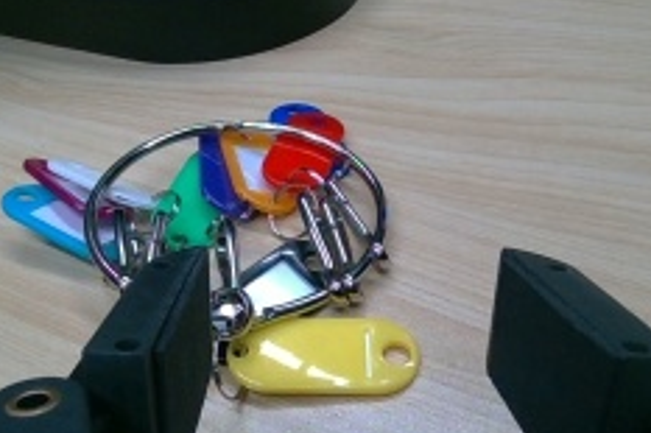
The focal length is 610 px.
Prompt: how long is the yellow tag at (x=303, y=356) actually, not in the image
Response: ~4.7 cm

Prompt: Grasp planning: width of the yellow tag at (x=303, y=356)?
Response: ~1.9 cm

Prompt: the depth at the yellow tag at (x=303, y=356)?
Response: ~15.1 cm

